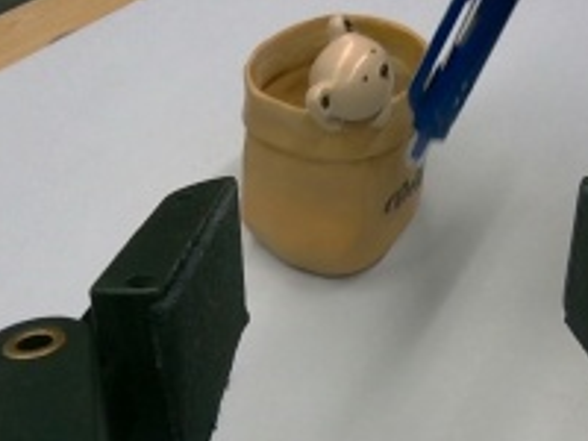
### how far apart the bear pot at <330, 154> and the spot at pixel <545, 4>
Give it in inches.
11.7

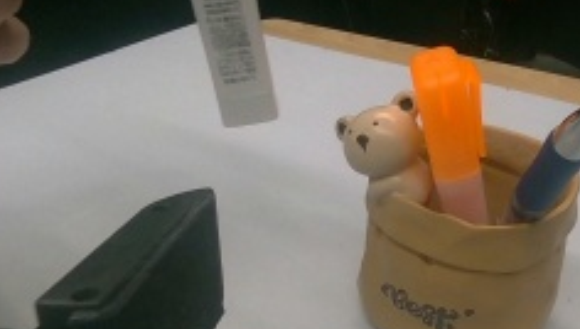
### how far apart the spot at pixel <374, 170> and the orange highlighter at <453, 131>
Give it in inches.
1.2

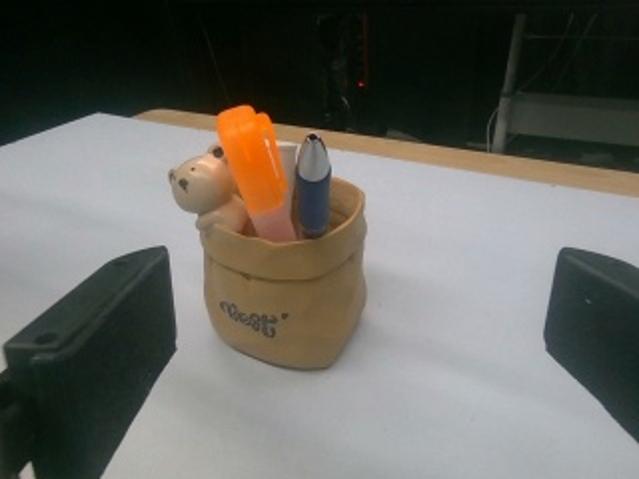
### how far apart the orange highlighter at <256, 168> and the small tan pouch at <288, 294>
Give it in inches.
2.2

